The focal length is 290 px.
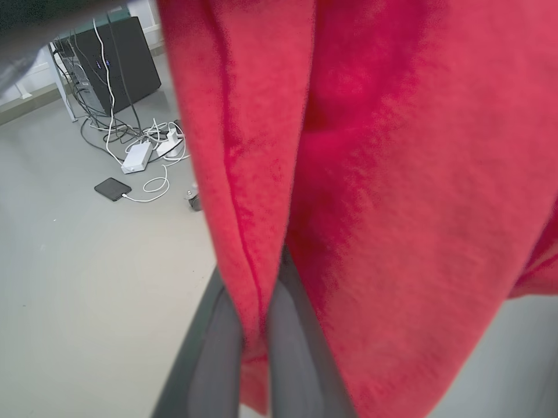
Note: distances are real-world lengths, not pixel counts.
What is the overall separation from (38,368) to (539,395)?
0.96 metres

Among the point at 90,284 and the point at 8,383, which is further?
the point at 90,284

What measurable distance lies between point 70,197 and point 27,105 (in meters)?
1.68

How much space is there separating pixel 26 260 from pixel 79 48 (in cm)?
119.6

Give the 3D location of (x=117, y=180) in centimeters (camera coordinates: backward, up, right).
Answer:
(-109.5, 11.5, -65.6)

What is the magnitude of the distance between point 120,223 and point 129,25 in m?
1.52

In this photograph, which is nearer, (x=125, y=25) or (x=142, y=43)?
(x=125, y=25)

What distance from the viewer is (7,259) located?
0.83 m

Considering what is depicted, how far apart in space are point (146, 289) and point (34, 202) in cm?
80.6

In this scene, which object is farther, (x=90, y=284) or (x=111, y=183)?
(x=111, y=183)

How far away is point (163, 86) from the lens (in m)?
2.08

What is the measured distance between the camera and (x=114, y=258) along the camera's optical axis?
2.574 ft

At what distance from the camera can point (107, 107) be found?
162.0cm

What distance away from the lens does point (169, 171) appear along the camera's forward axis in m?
1.11

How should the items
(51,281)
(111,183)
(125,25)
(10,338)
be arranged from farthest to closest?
1. (125,25)
2. (111,183)
3. (51,281)
4. (10,338)

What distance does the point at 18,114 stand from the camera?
2.01 metres

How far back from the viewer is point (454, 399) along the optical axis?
18.81 inches

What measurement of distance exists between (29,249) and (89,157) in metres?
0.59

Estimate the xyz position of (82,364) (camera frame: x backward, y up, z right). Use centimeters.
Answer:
(-56.6, -33.7, -42.3)

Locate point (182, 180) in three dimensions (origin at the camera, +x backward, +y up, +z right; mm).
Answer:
(-1048, 109, -368)

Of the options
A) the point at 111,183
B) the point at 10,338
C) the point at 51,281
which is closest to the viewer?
the point at 10,338

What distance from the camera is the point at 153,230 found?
2.806 ft

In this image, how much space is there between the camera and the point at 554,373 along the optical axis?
483 mm
